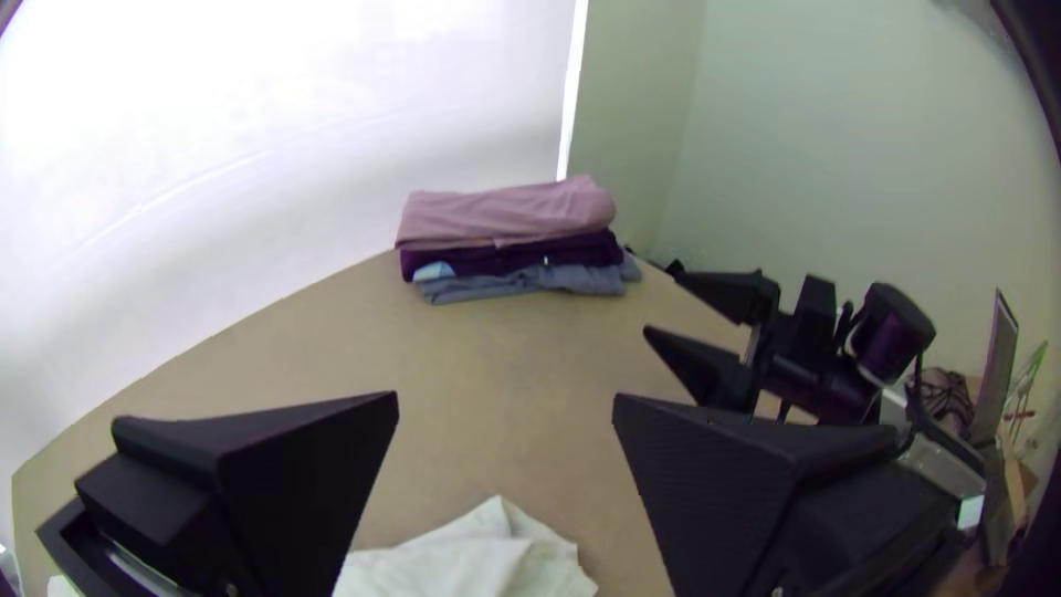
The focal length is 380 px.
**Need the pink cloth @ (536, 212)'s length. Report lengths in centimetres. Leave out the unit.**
29.6

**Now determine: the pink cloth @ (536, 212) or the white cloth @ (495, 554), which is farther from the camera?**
pink cloth

